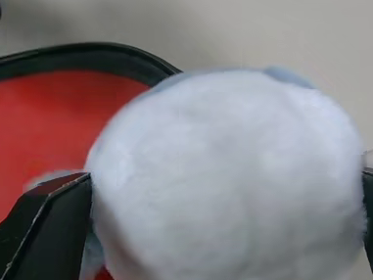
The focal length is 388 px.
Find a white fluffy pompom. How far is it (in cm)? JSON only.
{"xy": [228, 199], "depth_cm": 8.1}
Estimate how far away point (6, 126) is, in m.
0.17
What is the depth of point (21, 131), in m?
0.17
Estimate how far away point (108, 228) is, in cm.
9.0
